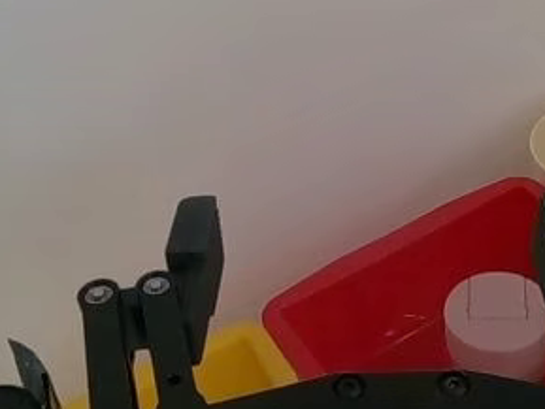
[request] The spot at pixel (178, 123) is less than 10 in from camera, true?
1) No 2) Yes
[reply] 1
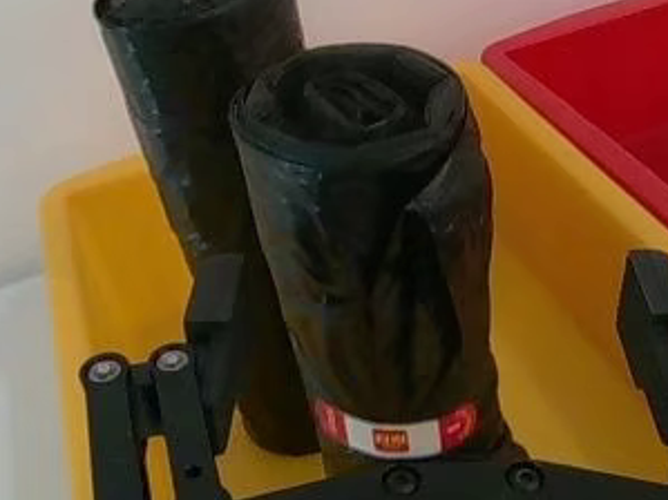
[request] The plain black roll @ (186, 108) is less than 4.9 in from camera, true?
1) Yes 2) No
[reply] 2
